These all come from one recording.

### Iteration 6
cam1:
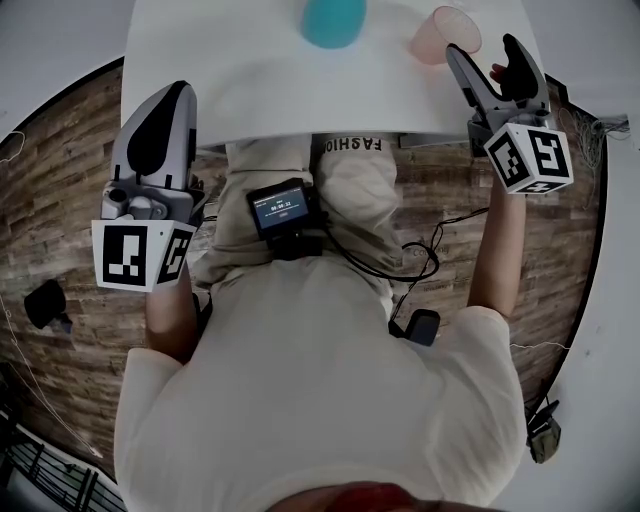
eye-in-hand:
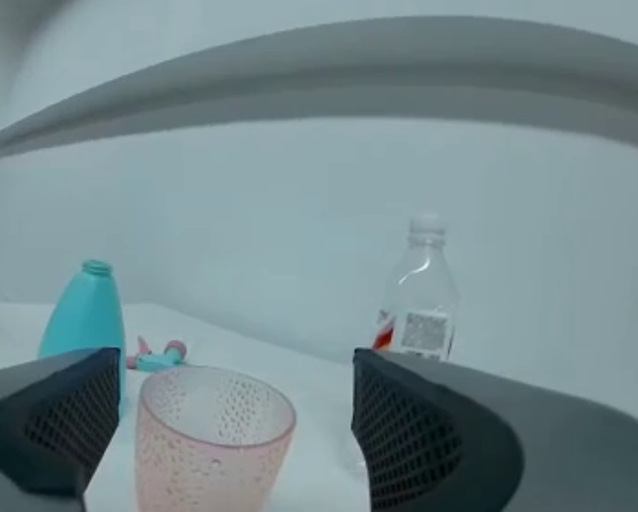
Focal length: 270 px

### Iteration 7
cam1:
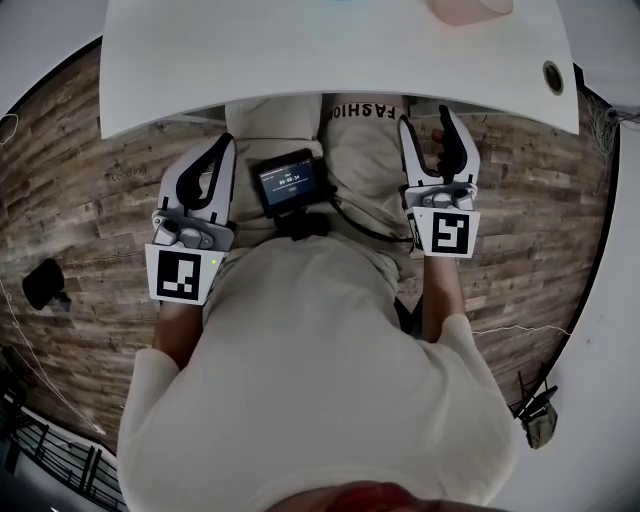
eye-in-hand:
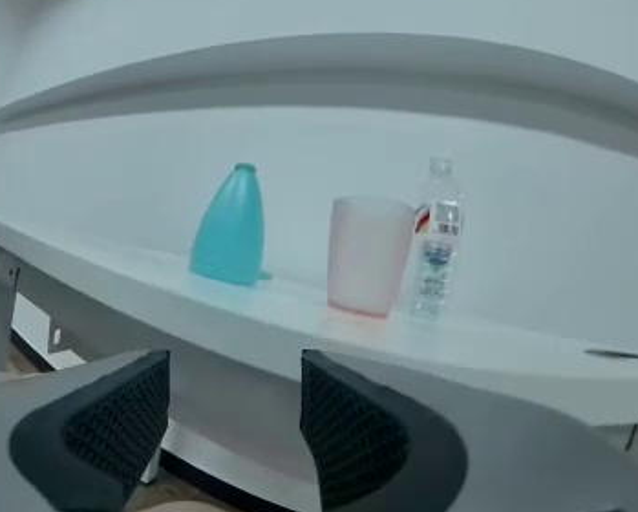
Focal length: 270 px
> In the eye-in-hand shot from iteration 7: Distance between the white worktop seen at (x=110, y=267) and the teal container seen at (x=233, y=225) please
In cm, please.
15.1 cm
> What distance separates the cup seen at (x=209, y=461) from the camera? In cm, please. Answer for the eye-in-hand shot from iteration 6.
9.4 cm
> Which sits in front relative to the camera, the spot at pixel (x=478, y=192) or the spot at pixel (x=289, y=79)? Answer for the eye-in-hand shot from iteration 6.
the spot at pixel (x=478, y=192)
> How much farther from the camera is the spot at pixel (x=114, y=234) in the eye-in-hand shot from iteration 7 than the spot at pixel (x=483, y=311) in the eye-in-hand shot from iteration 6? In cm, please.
30.0 cm
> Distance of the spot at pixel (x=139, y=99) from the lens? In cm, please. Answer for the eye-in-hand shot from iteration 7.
95.5 cm
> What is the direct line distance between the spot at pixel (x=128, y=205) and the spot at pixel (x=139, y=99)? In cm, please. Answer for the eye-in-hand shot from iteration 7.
54.2 cm
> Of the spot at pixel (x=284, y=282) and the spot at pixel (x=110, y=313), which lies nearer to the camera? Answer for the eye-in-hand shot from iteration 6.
the spot at pixel (x=110, y=313)
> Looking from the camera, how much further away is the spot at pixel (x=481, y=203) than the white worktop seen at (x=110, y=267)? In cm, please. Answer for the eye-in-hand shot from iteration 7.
60.3 cm
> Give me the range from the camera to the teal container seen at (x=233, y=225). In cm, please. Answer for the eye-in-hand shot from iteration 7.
28.5 cm
